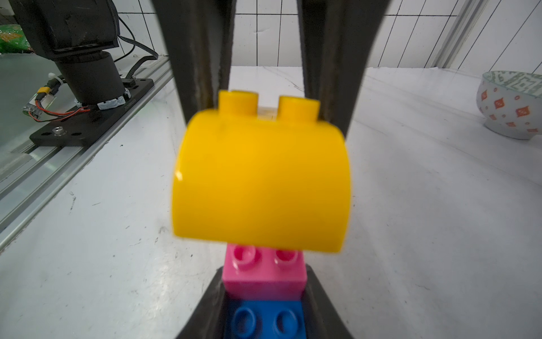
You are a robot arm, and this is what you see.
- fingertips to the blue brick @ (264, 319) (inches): 1
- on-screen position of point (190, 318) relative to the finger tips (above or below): below
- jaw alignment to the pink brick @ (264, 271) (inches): 0 right, 1 up
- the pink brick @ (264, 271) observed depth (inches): 3
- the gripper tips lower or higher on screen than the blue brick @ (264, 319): higher
